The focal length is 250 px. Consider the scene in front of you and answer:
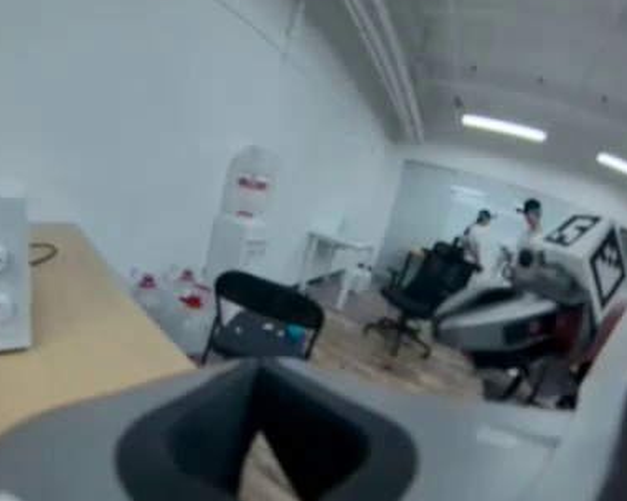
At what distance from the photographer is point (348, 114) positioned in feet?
9.400

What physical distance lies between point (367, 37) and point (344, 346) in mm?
2900

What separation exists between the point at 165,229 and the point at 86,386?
1.168 m

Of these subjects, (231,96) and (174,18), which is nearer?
(174,18)

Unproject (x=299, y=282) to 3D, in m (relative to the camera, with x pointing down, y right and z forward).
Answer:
(0.392, -0.164, 3.029)

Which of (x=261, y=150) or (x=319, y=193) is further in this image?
(x=319, y=193)

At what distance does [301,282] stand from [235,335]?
1.956 metres

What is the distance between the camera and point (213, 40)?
1.087 metres

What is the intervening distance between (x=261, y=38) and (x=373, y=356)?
2.665m

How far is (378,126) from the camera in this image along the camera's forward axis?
391.8cm

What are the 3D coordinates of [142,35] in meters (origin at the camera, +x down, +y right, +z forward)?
(-1.024, -0.739, 0.746)

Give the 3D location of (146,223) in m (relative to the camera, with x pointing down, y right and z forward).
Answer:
(-0.141, -0.872, 1.110)

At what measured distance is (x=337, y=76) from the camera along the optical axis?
94.37 inches

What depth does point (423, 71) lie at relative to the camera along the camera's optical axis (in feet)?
10.944

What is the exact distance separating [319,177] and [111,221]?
2.111m

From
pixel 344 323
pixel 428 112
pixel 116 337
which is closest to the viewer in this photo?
pixel 116 337

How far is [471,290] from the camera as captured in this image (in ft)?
0.822

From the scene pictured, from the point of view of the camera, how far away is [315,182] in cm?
261.4

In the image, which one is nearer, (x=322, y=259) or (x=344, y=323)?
(x=344, y=323)

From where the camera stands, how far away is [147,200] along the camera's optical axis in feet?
3.543

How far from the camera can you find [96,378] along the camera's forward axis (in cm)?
26.0

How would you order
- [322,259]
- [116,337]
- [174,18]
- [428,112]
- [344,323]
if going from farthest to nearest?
[428,112] > [322,259] > [344,323] > [174,18] > [116,337]

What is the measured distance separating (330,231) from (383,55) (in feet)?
7.096
